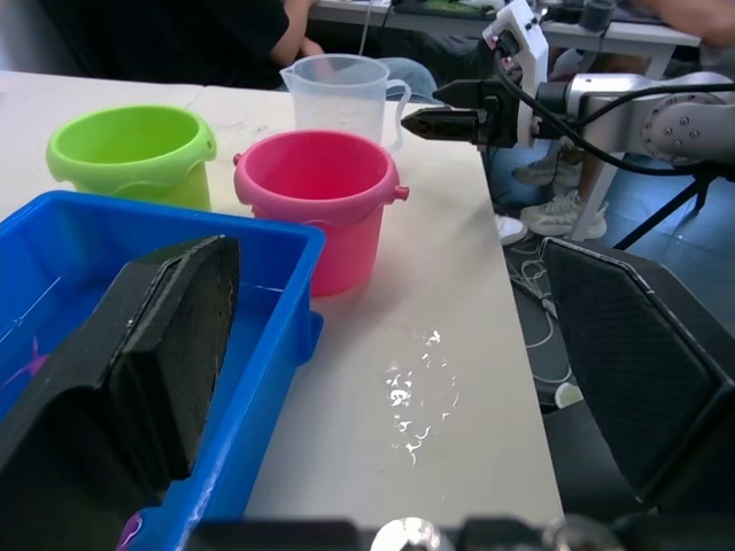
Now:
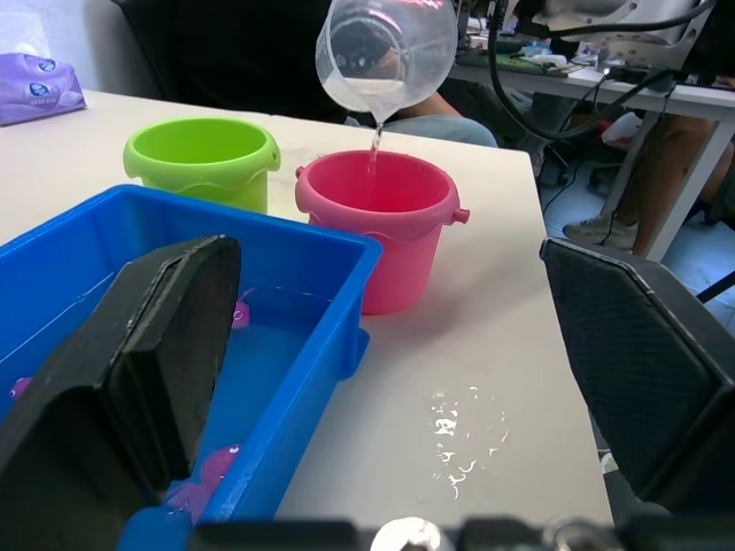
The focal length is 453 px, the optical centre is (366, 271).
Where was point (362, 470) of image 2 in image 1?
[326, 449]
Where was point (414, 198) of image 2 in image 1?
[355, 175]
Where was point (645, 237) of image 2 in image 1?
[589, 174]
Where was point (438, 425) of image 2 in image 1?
[393, 397]
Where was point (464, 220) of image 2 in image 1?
[404, 197]
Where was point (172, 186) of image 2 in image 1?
[105, 188]
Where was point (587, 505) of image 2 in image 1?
[529, 454]
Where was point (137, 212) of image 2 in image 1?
[71, 219]
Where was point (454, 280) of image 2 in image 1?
[402, 251]
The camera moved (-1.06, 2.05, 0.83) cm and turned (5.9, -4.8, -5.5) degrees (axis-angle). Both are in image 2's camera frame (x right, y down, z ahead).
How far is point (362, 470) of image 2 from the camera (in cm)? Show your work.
In image 1: (326, 449)
Lens distortion: small
Without the rotation = (326, 449) rotated by (-5.9, 4.8, 5.5) degrees = (343, 501)
Shift in y = 501 - 470 = 31 px
Pixels from centre = 501 - 271 = 230 px
Depth = (focal length * move down - pixels from centre * move ahead) / shift = (453 * 2.05 - 230 * 0.83) / 31 = (928.65 - 190.9) / 31 = 737.75 / 31 = 23.8 cm
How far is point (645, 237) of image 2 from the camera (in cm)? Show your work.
In image 1: (589, 174)
Lens distortion: small
Without the rotation = (589, 174) rotated by (-5.9, 4.8, 5.5) degrees = (641, 243)
Shift in y = 243 - 237 = 6 px, too small to triangulate
Estimated depth ~ 133.1 cm
